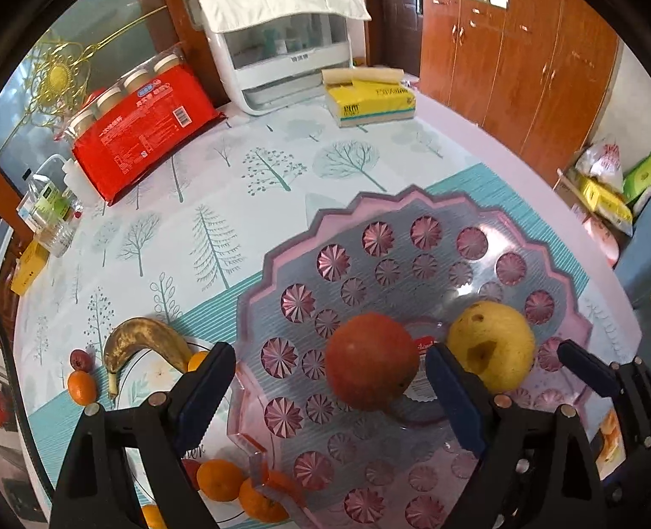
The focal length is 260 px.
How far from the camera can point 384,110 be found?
1.178 feet

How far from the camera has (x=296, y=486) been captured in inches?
4.41

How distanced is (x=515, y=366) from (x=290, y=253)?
0.176 m

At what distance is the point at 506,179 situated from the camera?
0.293 m

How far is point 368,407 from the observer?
0.146 m

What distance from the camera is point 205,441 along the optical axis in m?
0.176

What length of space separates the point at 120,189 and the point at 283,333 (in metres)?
0.440

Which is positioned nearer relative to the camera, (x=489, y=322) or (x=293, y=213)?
(x=489, y=322)

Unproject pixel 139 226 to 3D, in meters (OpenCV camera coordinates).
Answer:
(-0.287, -0.062, 0.325)

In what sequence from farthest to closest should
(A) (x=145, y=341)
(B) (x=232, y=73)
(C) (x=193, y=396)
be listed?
(B) (x=232, y=73) → (A) (x=145, y=341) → (C) (x=193, y=396)

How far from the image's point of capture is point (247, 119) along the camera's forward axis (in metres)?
0.436

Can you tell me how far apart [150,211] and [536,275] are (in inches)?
19.44

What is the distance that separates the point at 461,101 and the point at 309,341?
2.054m

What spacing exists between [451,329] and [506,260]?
0.081 m

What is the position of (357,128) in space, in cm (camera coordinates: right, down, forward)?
(5.0, -21.7, 37.3)

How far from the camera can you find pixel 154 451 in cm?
4.4

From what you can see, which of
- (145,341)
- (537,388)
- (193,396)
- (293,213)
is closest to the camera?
(193,396)

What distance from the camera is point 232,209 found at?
1.013 feet

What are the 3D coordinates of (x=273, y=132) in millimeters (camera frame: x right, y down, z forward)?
(-87, -223, 393)

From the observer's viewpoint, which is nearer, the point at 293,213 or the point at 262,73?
the point at 293,213

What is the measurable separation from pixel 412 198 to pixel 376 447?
0.196 metres

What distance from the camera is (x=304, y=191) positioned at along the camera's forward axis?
30.8 cm

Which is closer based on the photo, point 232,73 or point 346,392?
point 346,392
